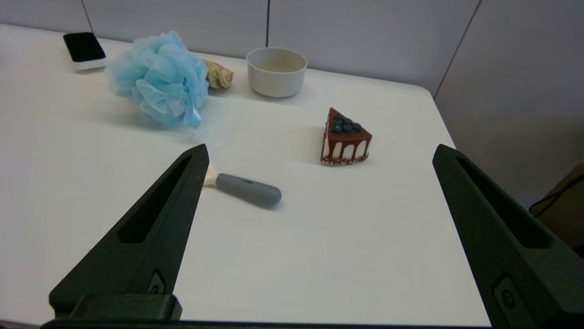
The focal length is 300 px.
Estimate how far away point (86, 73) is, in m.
0.584
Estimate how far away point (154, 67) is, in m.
0.420
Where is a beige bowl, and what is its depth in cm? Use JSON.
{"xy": [276, 64], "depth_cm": 61.8}
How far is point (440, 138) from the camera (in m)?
0.543
